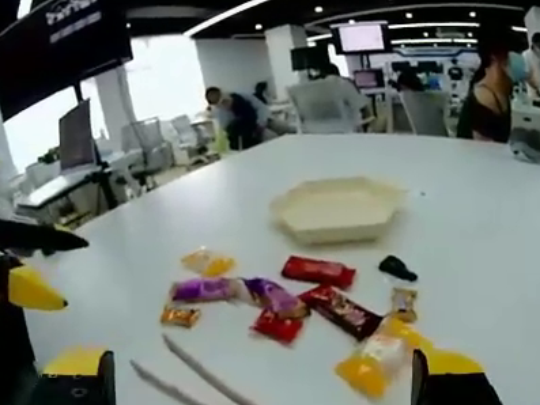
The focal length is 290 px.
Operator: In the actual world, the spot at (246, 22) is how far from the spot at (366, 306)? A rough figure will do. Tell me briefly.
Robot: Between the spot at (246, 22) and the spot at (366, 306), the distance is 250in.
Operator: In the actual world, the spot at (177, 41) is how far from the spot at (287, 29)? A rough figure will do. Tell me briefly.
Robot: Between the spot at (177, 41) and the spot at (287, 29), the distance is 91in.
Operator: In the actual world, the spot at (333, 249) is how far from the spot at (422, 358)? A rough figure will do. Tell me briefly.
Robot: Between the spot at (333, 249) and the spot at (422, 358), the distance is 11in.
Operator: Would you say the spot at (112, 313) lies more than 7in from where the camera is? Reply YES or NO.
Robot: YES
